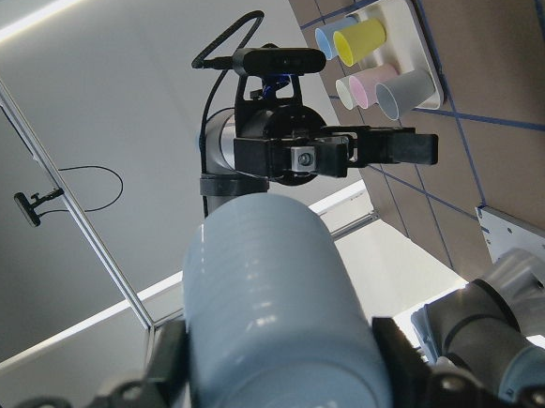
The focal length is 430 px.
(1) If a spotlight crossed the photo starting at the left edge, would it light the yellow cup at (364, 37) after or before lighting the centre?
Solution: after
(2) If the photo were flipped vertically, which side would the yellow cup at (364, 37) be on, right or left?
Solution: right
